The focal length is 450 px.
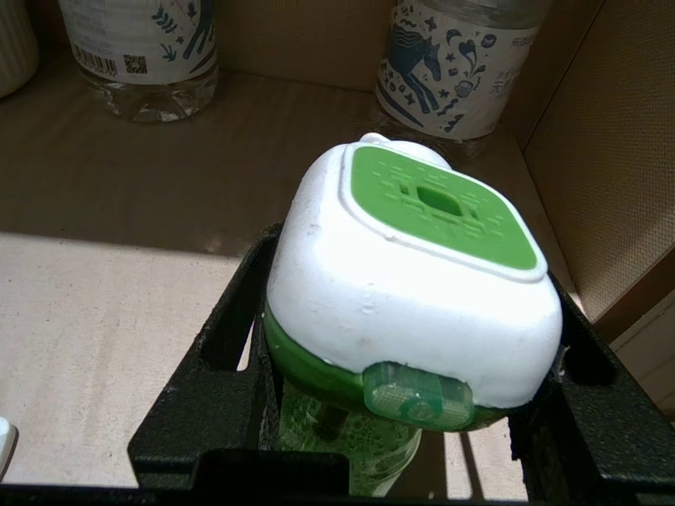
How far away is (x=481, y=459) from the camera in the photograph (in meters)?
0.14

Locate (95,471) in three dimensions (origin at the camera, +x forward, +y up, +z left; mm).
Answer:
(131, -63, 70)

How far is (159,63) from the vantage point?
21.1 centimetres

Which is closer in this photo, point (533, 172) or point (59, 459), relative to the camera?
point (59, 459)

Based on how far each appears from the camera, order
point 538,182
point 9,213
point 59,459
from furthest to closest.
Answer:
point 538,182 → point 9,213 → point 59,459

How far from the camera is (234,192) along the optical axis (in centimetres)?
21.2

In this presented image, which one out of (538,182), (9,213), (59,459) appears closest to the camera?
(59,459)

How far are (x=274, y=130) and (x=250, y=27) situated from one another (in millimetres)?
64

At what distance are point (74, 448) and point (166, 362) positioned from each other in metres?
0.04

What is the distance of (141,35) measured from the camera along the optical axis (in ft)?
0.65

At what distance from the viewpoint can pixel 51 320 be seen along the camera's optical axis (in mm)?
164

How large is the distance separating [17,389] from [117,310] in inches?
1.49

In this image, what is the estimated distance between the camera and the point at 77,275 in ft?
0.58

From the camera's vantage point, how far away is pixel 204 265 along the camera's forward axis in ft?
0.60

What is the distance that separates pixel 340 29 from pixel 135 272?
17.3 cm

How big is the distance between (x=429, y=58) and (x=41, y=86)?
20.9 cm

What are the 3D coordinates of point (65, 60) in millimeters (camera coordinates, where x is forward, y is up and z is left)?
(269, 113, 160)

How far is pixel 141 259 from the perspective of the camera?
7.18 inches

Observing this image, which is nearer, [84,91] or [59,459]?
[59,459]

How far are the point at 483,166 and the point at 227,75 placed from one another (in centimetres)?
16.2

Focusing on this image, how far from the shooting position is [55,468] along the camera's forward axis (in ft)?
0.43

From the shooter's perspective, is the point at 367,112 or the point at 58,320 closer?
the point at 58,320

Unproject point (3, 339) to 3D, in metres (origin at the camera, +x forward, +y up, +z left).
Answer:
(0.158, -0.030, 0.114)
